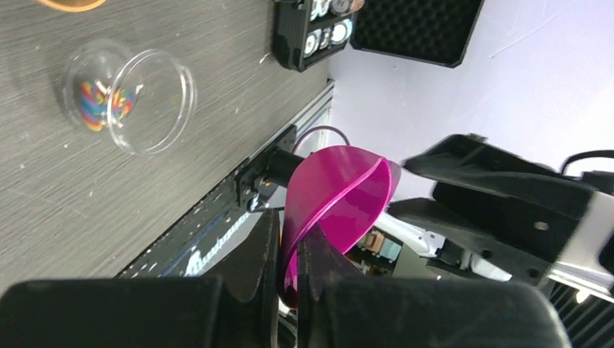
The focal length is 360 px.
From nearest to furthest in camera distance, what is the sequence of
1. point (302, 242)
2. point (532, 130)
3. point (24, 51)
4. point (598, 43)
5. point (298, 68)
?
point (302, 242), point (24, 51), point (298, 68), point (598, 43), point (532, 130)

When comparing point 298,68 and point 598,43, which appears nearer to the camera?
point 298,68

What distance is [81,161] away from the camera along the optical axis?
29.8 cm

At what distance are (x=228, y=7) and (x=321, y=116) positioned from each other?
474mm

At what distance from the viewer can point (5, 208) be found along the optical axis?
0.826ft

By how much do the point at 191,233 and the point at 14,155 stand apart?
27.9 cm

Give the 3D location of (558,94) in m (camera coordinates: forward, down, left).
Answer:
(0.679, -0.146, -0.461)

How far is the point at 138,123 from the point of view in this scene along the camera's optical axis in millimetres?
343

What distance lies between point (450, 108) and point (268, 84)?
421 millimetres

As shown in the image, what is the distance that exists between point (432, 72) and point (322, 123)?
0.265 meters

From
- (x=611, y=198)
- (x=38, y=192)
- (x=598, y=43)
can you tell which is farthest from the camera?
(x=598, y=43)

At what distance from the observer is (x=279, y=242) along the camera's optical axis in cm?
10.6

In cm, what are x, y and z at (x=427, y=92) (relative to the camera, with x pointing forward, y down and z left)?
(77.8, -17.3, -25.6)

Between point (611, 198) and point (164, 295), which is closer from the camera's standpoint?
point (164, 295)

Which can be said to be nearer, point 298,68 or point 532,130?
point 298,68

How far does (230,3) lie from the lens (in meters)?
0.408

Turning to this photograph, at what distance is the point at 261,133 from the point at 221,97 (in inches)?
6.11

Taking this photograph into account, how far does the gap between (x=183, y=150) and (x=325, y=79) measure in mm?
457

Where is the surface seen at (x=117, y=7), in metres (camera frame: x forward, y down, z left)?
(0.278, -0.133, 0.152)

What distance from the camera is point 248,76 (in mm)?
501

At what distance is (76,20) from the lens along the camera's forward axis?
0.251 meters

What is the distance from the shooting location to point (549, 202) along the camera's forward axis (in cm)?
24.8

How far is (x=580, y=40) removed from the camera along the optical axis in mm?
620
